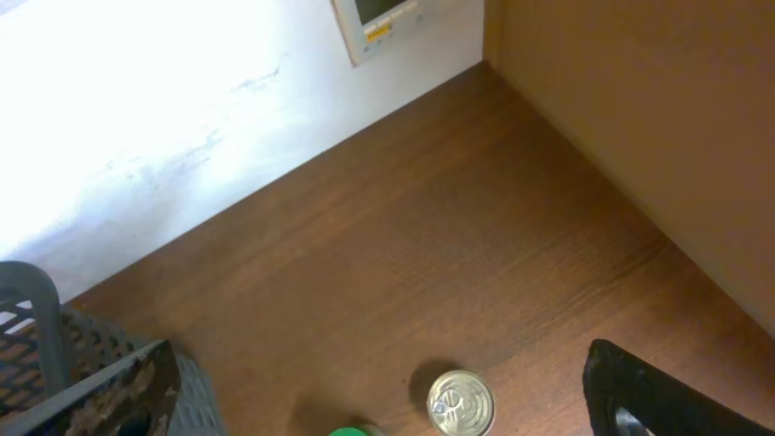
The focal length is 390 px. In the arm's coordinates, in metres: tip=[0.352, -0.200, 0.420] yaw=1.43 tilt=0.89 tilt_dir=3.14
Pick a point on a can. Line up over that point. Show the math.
Can: pixel (461, 401)
Spot straight below the gripper: (441, 397)
Offset right in the picture ≈ 0.023 m
Offset up in the picture ≈ -0.004 m
Picture right, in the arm's axes = (cos(yaw), sin(yaw)) = (cos(1.43), sin(1.43)) = (0.140, 0.990)
Picture up, in the arm's axes = (-sin(yaw), cos(yaw)) = (-0.990, 0.140)
Move = offset right × picture right + offset up × picture up = 0.023 × (0.140, 0.990) + (-0.004) × (-0.990, 0.140) = (0.007, 0.022) m
Target = tip + move = (0.352, -0.200) + (0.007, 0.022) = (0.359, -0.178) m
Distance to move = √(0.007² + 0.022²) = 0.023 m
Lined up before the move (within 0.02 m)? 0.023 ≥ 0.02, so no
